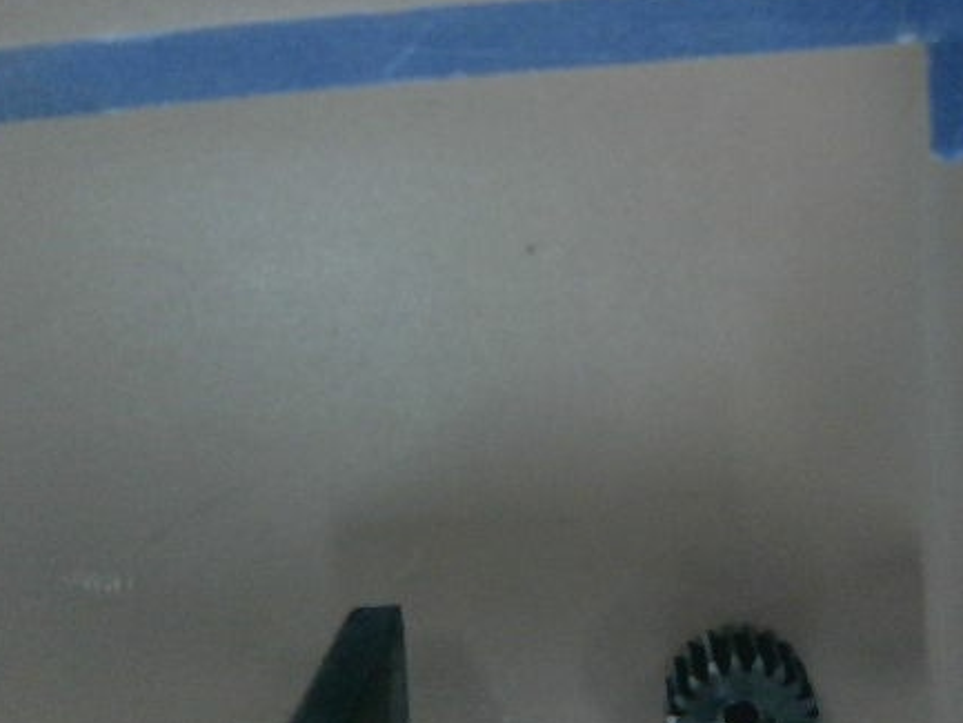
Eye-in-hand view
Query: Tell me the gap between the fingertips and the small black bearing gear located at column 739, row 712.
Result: 15 mm.
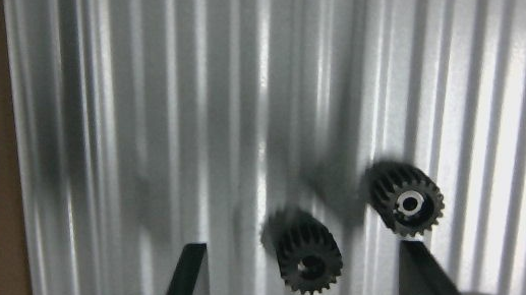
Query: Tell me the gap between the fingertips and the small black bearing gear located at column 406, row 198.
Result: 42 mm.
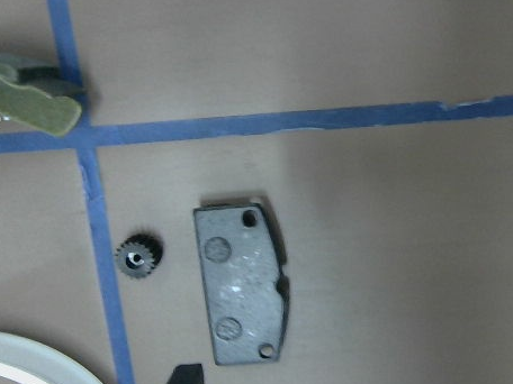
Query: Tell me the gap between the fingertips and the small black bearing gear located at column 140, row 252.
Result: 148 mm.
